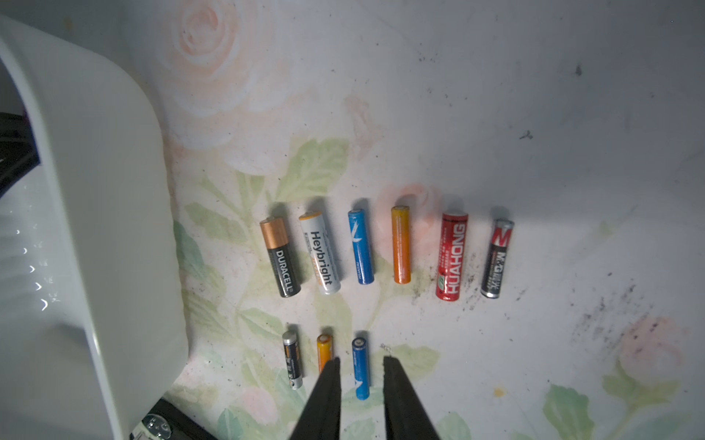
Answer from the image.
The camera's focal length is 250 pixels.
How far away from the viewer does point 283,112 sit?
It's 14.2 cm away.

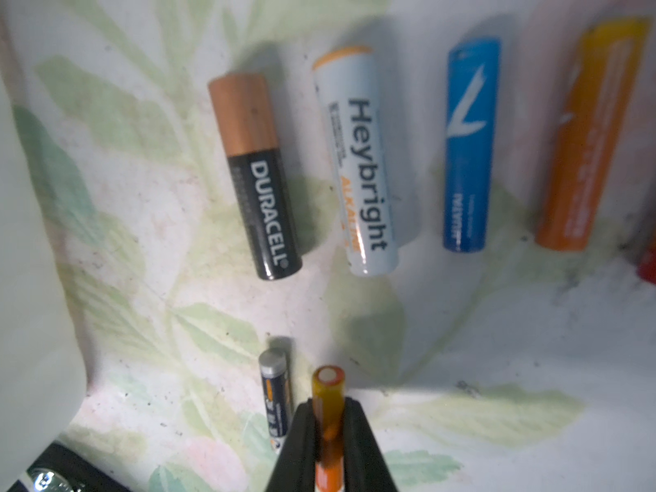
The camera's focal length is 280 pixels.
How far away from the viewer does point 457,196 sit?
It's 6.8 cm away.

